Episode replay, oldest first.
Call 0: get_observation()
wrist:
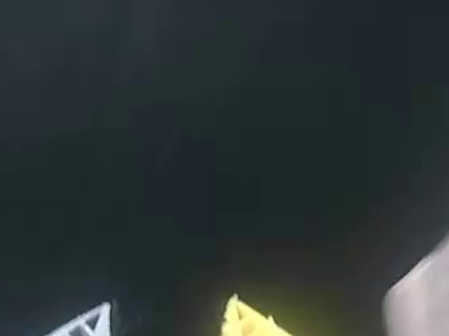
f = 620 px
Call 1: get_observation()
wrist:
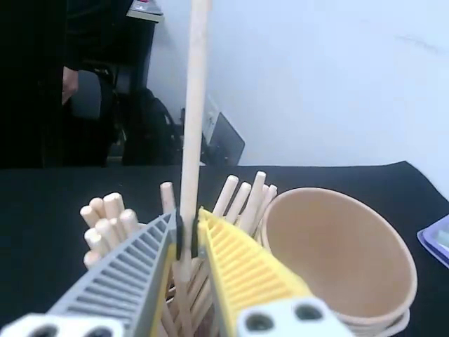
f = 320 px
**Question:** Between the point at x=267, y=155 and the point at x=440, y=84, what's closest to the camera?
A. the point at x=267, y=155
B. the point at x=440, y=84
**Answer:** B.

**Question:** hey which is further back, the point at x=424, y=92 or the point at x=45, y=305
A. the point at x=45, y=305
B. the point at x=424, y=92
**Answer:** B.

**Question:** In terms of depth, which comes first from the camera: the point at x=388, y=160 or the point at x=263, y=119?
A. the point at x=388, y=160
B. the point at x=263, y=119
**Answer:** A.

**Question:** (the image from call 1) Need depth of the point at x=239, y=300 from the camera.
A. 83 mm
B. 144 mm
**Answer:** A.

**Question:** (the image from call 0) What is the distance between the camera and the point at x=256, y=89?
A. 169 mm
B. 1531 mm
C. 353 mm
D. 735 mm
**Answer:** C.

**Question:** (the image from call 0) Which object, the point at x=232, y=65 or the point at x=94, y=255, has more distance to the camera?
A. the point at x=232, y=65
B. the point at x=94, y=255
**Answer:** A.

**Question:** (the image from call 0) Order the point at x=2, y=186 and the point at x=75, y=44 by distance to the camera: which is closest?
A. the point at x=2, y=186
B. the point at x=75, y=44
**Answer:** A.

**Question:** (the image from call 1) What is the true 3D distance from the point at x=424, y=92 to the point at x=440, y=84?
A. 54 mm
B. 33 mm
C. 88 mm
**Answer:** B.

